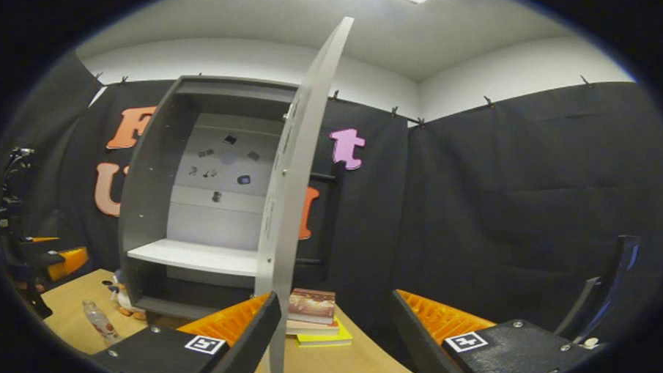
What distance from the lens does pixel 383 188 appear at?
3.615 ft

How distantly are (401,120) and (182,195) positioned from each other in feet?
4.075

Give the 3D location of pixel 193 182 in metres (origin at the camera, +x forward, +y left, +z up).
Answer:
(0.779, 0.526, 0.030)

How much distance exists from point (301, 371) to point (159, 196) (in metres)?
0.720

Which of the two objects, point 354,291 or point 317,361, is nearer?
point 317,361

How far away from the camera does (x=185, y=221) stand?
0.742 meters

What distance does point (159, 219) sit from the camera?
0.631m

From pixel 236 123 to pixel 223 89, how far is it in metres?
0.267

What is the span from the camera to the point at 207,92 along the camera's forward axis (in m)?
0.599

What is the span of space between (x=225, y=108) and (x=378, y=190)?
78.4cm

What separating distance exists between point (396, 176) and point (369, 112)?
47.3 cm

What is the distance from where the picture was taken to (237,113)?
0.835 meters

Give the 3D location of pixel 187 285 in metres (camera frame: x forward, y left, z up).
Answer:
(0.686, 0.548, -0.409)

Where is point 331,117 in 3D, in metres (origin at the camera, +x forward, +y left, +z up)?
(1.194, 0.000, 0.416)

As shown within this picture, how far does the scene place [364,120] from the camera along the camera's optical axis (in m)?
1.246

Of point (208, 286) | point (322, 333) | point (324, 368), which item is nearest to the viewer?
point (324, 368)

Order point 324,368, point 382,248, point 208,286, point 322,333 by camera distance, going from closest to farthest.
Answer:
point 324,368
point 322,333
point 208,286
point 382,248

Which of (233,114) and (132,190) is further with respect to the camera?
(233,114)

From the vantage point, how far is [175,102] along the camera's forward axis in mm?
584

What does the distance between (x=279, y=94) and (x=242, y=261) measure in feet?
1.929

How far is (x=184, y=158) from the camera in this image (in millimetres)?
782

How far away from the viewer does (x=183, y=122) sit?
0.704m

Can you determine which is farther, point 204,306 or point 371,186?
point 371,186
